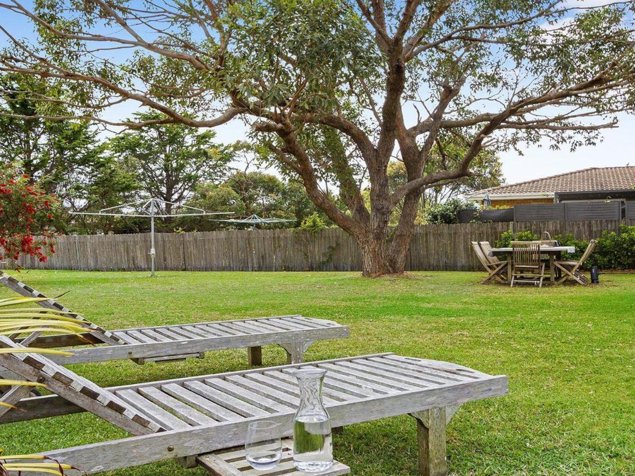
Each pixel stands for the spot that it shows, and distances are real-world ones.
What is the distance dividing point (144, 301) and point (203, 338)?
266 inches

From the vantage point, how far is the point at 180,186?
3693 cm

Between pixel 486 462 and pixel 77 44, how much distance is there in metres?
12.8

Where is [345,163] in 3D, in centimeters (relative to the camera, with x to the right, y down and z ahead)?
(77, -207, 1674)

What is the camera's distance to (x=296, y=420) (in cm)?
225

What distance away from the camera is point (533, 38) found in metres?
14.4

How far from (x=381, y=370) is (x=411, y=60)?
570 inches

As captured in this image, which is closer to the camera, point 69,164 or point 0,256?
point 0,256

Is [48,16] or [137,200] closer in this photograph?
[48,16]

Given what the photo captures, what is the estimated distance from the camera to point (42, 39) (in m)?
13.0

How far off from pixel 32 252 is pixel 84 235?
12183 millimetres

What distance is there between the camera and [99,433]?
3.93 m

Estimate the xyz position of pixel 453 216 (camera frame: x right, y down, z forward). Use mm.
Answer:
(4533, -715, 20164)

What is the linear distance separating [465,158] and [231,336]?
37.9ft

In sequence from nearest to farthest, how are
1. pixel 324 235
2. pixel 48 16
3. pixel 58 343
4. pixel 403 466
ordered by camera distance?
pixel 403 466, pixel 58 343, pixel 48 16, pixel 324 235

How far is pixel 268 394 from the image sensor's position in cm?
324

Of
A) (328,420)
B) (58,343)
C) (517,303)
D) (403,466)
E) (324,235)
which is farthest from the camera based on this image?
(324,235)

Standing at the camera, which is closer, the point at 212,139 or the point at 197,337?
the point at 197,337

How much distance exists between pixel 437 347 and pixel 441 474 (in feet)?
10.5

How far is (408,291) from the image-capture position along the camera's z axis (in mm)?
12028

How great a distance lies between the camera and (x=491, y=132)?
15438mm

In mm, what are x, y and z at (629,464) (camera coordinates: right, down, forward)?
(1648, 1196, 3199)

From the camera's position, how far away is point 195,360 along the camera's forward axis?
619 cm
